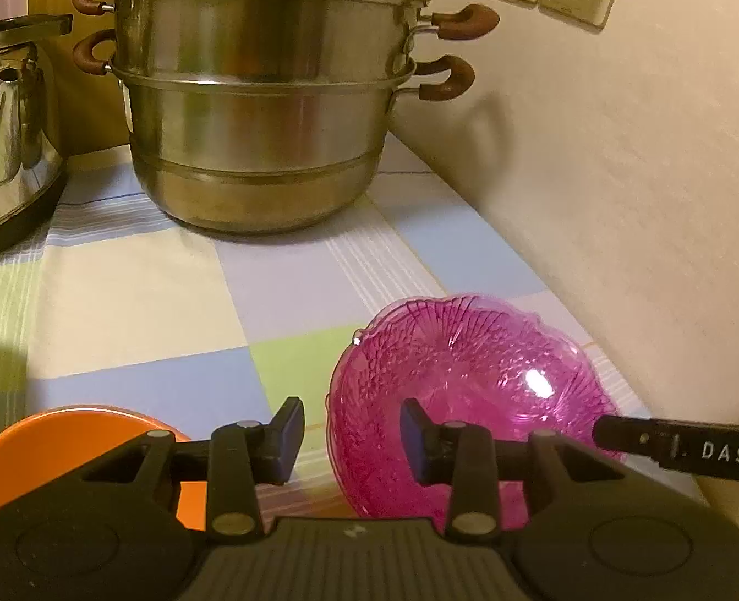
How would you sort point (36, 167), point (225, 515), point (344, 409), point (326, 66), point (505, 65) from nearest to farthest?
point (225, 515), point (344, 409), point (326, 66), point (36, 167), point (505, 65)

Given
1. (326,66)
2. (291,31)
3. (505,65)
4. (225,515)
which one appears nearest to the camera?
(225,515)

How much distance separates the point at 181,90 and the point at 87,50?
171mm

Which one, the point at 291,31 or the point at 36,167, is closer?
the point at 291,31

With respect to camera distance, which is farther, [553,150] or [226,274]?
[553,150]

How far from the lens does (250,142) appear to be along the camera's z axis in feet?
0.92

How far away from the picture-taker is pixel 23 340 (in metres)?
0.23

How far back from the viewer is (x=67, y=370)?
0.746 feet

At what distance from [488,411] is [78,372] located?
0.928ft

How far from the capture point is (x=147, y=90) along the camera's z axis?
25.2 cm

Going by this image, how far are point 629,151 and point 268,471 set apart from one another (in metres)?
0.37

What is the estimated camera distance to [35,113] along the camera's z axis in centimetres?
27.0

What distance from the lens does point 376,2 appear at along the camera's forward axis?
0.24 metres

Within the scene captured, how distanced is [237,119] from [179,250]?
130 mm

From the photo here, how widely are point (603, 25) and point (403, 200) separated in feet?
0.96

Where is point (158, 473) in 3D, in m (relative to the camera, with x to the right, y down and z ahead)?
(-0.043, 0.035, 0.071)

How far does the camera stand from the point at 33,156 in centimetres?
28.0

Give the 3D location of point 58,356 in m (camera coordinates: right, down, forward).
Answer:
(-0.224, 0.040, 0.232)

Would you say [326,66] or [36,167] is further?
[36,167]

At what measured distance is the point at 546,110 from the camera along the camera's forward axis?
14.20 inches

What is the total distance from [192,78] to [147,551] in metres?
0.29

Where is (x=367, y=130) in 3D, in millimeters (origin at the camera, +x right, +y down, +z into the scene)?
(-1, -144, 327)

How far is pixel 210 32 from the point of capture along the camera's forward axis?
8.61 inches
